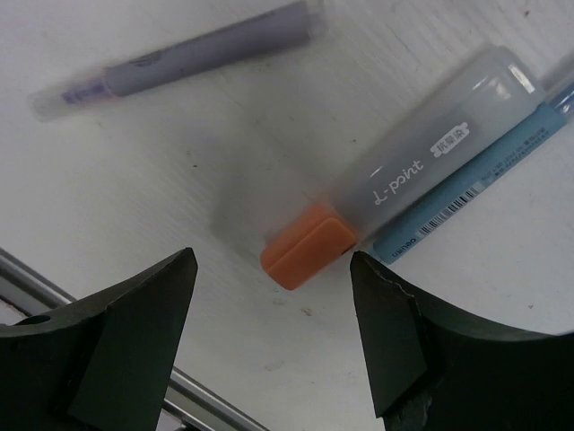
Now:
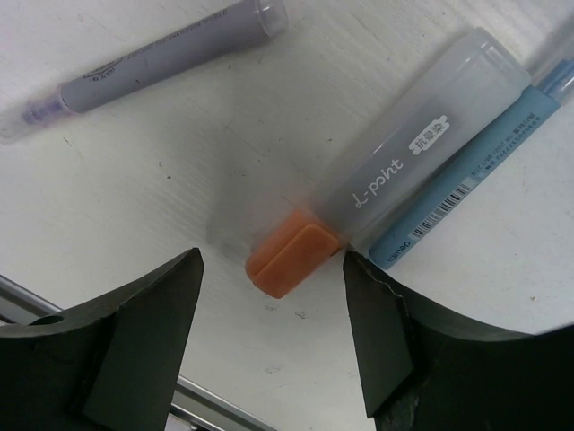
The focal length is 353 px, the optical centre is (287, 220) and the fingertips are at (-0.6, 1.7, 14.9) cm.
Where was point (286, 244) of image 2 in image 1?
[304, 236]
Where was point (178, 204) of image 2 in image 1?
[199, 192]
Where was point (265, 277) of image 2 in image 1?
[281, 268]
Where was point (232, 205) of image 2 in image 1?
[252, 197]
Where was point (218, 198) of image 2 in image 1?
[239, 190]
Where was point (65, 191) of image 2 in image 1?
[89, 173]
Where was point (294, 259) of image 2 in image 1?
[311, 252]
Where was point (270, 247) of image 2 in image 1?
[287, 239]
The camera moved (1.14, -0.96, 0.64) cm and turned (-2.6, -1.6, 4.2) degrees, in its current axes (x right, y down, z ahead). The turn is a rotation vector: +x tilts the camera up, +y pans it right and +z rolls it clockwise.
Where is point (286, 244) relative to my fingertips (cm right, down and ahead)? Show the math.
In image 1: (304, 236)
Lens distortion: small
Without the rotation = (304, 236) rotated by (2.6, 1.6, -4.2) degrees = (314, 218)
Shift in x = 314 - 286 = 28 px
Pixels from centre = 314 - 287 = 27 px
Depth = (focal length * move right - pixels from centre * move ahead) / shift = (353 * 1.14 - 27 * 0.64) / 28 = (402.42 - 17.28) / 28 = 385.14 / 28 = 13.8 cm
Right of the camera = (x - centre x) * depth / focal length = (286 - 287) * 13.8 / 353 = 0.0 cm
Down from the camera = (y - centre y) * depth / focal length = (244 - 220) * 13.8 / 353 = 0.9 cm
From the fingertips = (right, down, depth) - fingertips = (0.0, 0.9, 13.8) - (-0.6, 1.7, 14.9) = (0.6, -0.8, -1.1) cm
Would closing now pinch that exact spot? maybe
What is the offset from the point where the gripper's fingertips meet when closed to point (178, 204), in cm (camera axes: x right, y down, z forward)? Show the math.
In image 1: (199, 192)
Lens distortion: small
Without the rotation = (199, 192) rotated by (2.6, 1.6, -4.2) degrees = (207, 182)
Shift in x = 207 - 178 = 29 px
Pixels from centre = 207 - 287 = -80 px
Depth = (focal length * move right - pixels from centre * move ahead) / shift = (353 * 1.14 - (-80) * 0.64) / 29 = (402.42 - (-51.2)) / 29 = 453.62 / 29 = 15.6 cm
Right of the camera = (x - centre x) * depth / focal length = (178 - 287) * 15.6 / 353 = -4.8 cm
Down from the camera = (y - centre y) * depth / focal length = (204 - 220) * 15.6 / 353 = -0.7 cm
From the fingertips = (right, down, depth) - fingertips = (-4.8, -0.7, 15.6) - (-0.6, 1.7, 14.9) = (-4.2, -2.4, 0.7) cm
Would closing now pinch that exact spot? no
